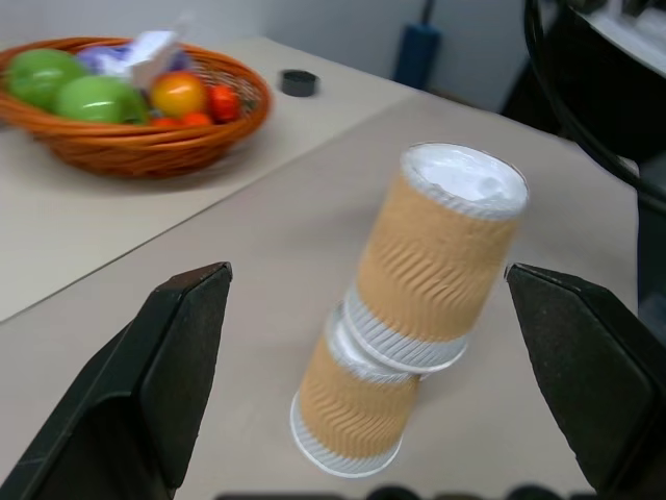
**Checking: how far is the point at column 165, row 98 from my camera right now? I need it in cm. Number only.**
42.1

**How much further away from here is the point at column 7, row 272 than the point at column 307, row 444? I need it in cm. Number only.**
6.7

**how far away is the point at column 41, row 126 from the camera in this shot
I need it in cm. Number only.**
32.4

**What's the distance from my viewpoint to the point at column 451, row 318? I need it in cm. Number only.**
17.2

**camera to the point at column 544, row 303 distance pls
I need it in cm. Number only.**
8.7

